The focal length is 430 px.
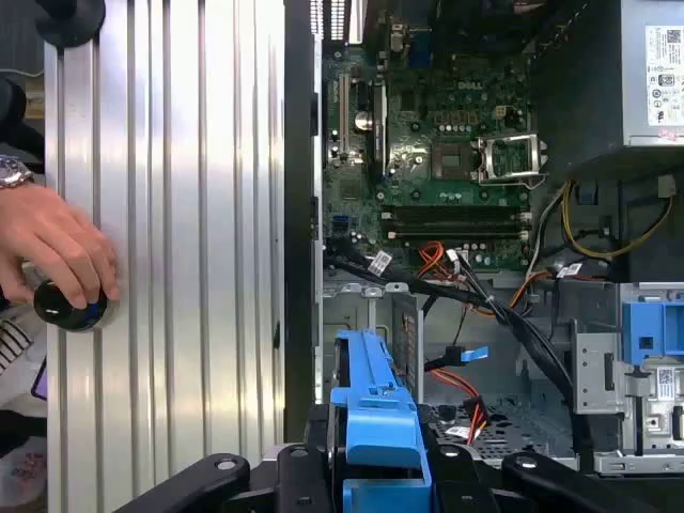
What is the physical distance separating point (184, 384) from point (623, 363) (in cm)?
42.1

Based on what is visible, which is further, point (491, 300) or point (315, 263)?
point (491, 300)

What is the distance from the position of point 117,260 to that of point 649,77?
531 mm

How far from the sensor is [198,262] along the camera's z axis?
47.3cm

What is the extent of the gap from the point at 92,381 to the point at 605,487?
20.00 inches

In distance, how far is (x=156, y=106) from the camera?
47.5cm

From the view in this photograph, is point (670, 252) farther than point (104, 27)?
No

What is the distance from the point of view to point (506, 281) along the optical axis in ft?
1.528

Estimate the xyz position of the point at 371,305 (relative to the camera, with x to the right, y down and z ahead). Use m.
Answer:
(0.024, 0.033, 0.320)

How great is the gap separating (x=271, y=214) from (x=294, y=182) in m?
0.189

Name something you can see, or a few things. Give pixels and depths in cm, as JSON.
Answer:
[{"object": "black round knob", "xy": [70, 308], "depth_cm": 41.7}]

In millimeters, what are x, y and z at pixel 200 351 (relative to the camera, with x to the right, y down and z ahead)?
(-155, 100, 471)

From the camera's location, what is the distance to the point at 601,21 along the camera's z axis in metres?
0.351

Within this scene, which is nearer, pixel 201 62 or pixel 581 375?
pixel 581 375

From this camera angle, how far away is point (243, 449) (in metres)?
0.471

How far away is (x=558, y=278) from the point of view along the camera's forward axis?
39.2 centimetres

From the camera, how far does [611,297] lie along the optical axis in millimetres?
327

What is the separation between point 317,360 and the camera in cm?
30.5
